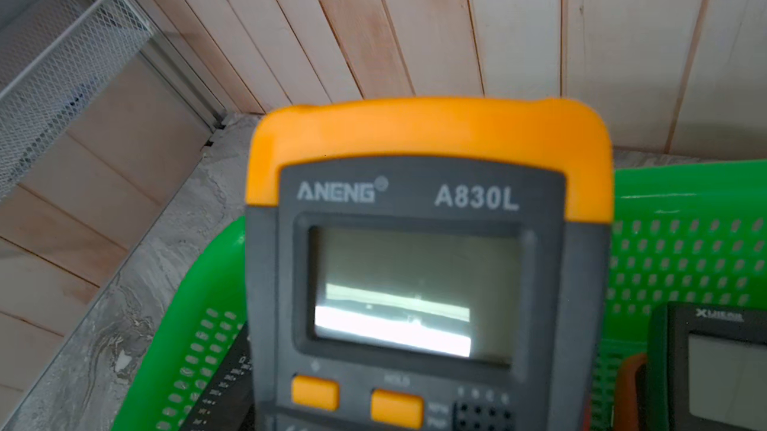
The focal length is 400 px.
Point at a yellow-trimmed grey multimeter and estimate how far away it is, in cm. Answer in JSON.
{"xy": [429, 215], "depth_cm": 6.7}
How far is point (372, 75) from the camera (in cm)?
40.7
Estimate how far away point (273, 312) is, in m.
0.076
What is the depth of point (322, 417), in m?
0.074
